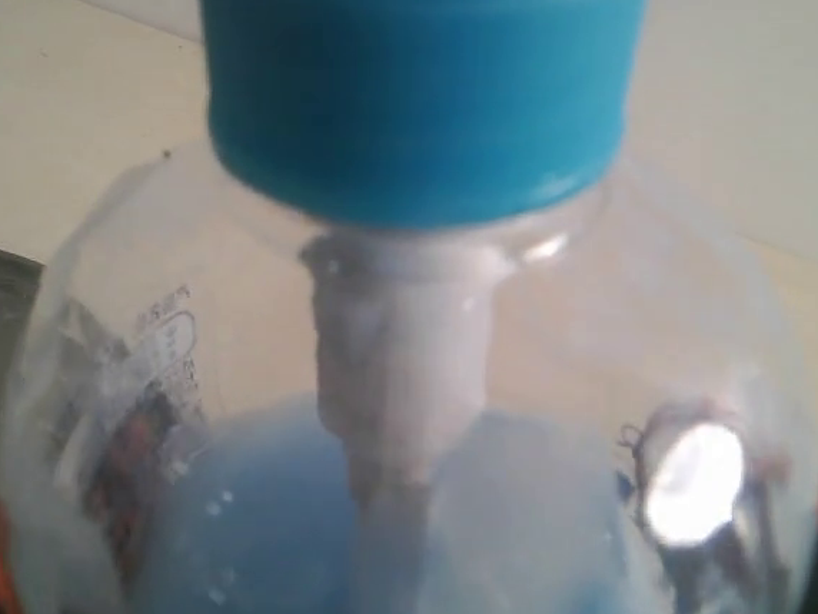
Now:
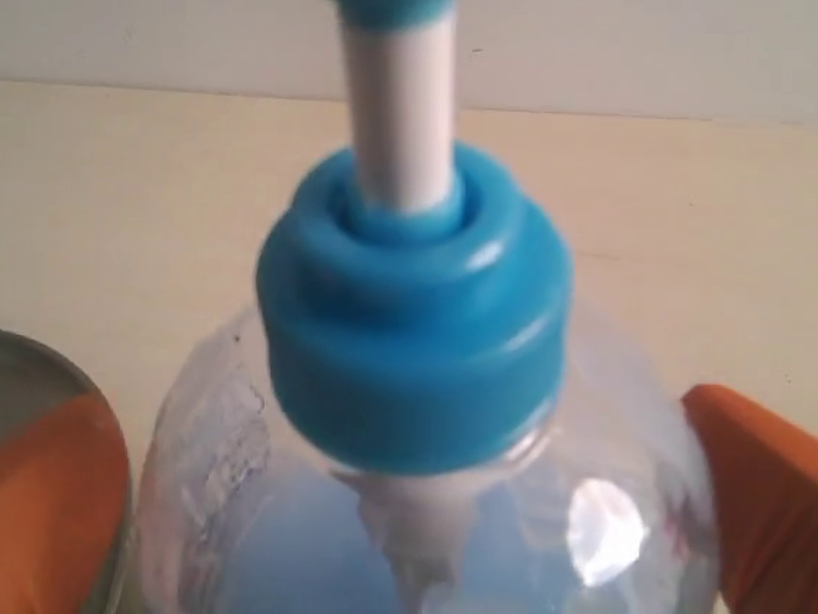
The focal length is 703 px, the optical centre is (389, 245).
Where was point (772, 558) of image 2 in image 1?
on the gripper
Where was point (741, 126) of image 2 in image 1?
[803, 269]
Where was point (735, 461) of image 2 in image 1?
on the gripper
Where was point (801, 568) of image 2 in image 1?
on the gripper
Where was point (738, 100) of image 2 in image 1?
[811, 244]
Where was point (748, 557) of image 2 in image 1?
on the gripper
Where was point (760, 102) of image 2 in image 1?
out of view
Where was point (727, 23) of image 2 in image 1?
out of view
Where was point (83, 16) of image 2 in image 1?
out of view
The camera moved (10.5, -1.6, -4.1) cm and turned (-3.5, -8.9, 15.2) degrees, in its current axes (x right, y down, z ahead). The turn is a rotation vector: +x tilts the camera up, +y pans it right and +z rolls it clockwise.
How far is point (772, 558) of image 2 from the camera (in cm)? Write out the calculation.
In image 1: it moves with the camera, so can't triangulate
Depth: about 9.5 cm
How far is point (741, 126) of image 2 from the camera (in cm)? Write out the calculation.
In image 1: (803, 269)
Lens distortion: small
With the camera's turn undone = (803, 269) rotated by (3.5, 8.9, -15.2) degrees = (952, 89)
Shift in x = 952 - 741 = 211 px
Pixels from centre = 952 - 389 = 563 px
Depth = (focal length * move right - pixels from centre * move ahead) / shift = (703 * 10.5 - 563 * (-4.1)) / 211 = (7381.5 - (-2308.3)) / 211 = 9689.8 / 211 = 45.9 cm
